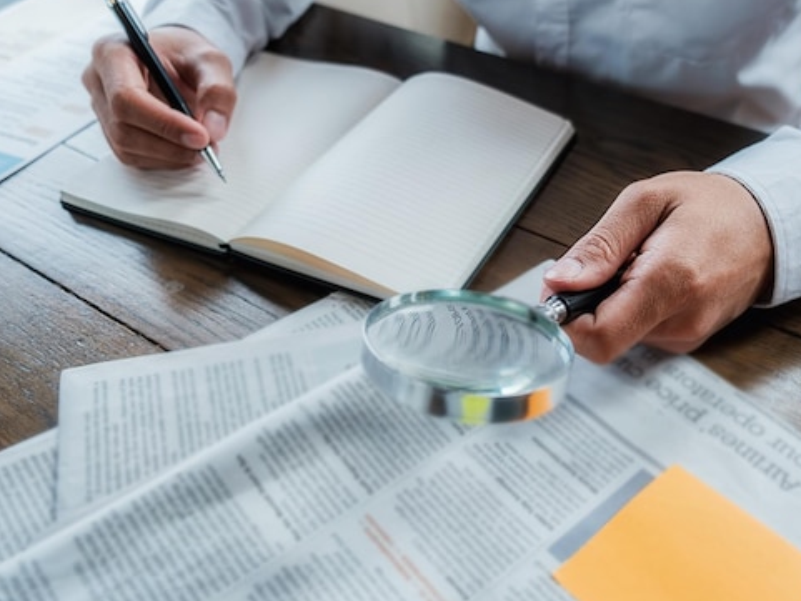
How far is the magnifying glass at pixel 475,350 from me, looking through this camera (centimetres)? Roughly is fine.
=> ~44 centimetres.
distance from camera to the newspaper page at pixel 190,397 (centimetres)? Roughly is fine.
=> ~52 centimetres.
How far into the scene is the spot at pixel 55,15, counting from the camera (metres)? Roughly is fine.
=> ~0.79 metres.
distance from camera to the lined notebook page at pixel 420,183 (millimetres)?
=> ~595 millimetres.
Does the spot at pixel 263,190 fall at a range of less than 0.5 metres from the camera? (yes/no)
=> No.
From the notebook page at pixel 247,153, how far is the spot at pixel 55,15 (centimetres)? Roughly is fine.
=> ~26 centimetres.
